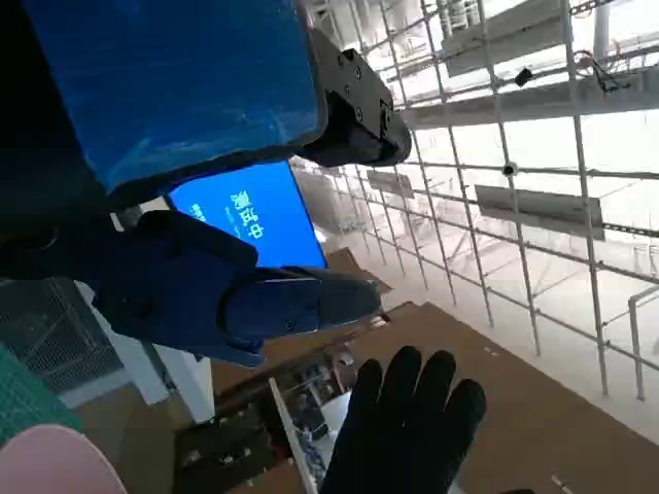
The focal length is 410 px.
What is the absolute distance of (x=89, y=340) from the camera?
43.66 inches

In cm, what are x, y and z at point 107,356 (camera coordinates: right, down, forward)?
(-61.2, 29.7, 111.2)

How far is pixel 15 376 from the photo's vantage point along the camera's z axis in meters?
0.433

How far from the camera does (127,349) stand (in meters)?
0.950

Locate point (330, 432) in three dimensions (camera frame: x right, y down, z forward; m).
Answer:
(0.013, 1.288, 2.828)

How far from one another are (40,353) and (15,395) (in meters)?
0.782

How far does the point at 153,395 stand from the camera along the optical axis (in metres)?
0.993

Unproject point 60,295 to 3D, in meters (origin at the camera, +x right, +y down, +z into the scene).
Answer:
(-0.740, 0.128, 1.105)

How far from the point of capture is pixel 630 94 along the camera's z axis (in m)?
1.850

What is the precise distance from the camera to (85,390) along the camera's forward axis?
41.96 inches

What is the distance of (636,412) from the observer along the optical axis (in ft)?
7.390

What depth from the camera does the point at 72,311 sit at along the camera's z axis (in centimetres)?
111.0

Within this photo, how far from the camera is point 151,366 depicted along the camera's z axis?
977 mm
